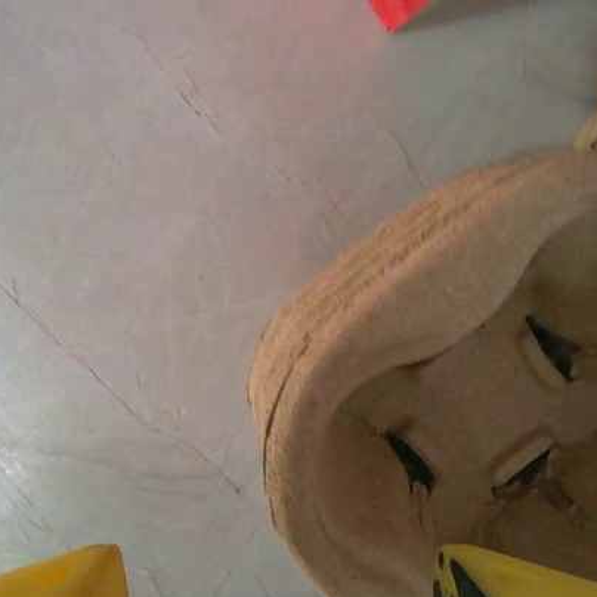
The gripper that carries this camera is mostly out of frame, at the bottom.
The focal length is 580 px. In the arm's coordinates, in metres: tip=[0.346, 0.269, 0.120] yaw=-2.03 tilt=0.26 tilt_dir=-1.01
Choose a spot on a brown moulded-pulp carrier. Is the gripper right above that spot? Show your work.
Brown moulded-pulp carrier: pixel (514, 371)
Going straight down, the gripper lands at: (269, 531)
Offset right in the image ≈ 0.068 m
Offset up in the image ≈ 0.018 m
Image right, in the arm's axes = (cos(yaw), sin(yaw)) = (cos(-2.03), sin(-2.03)) = (-0.443, -0.896)
Image up, in the arm's axes = (-sin(yaw), cos(yaw)) = (0.896, -0.443)
Move = offset right × image right + offset up × image up = 0.068 × (-0.443, -0.896) + 0.018 × (0.896, -0.443) = (-0.014, -0.069) m
Target = tip + move = (0.346, 0.269) + (-0.014, -0.069) = (0.332, 0.200) m
Distance to move = √((-0.014)² + (-0.069)²) = 0.070 m
Lined up (within 0.02 m)? 0.070 ≥ 0.02, so no
